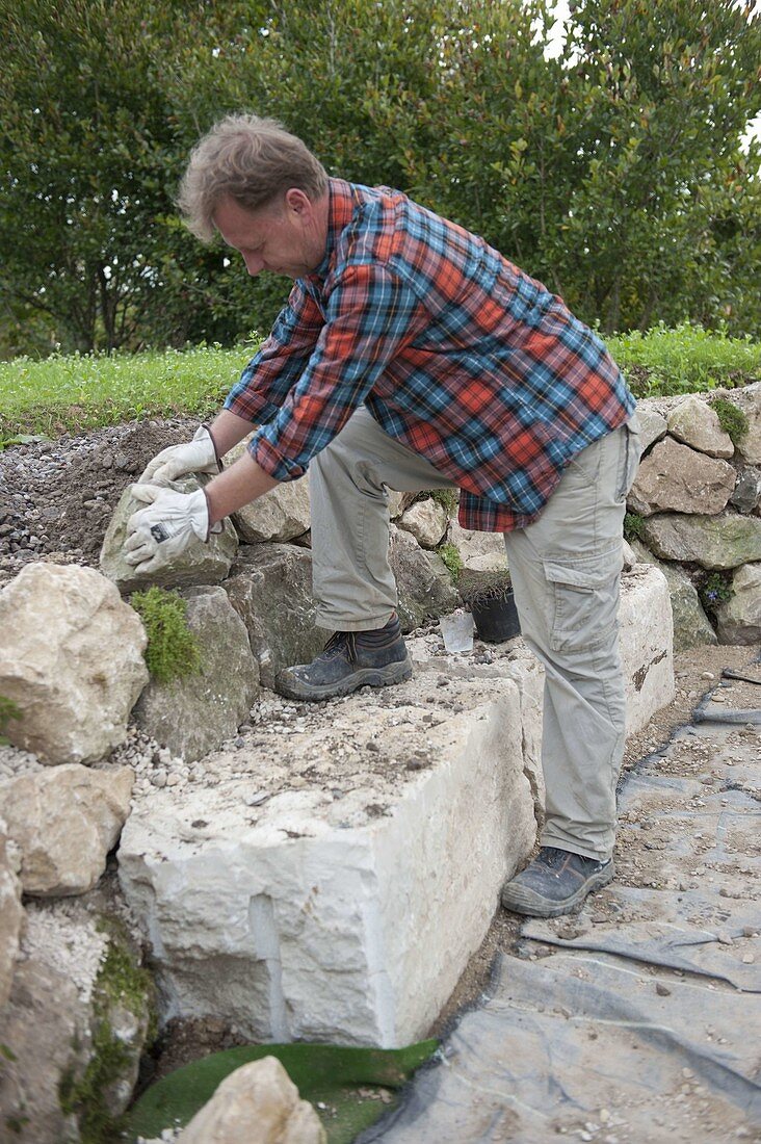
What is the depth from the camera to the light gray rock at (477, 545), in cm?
477.0
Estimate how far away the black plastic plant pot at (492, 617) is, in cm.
395.9
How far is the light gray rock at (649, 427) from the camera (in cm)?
585.2
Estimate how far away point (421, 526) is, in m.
4.59
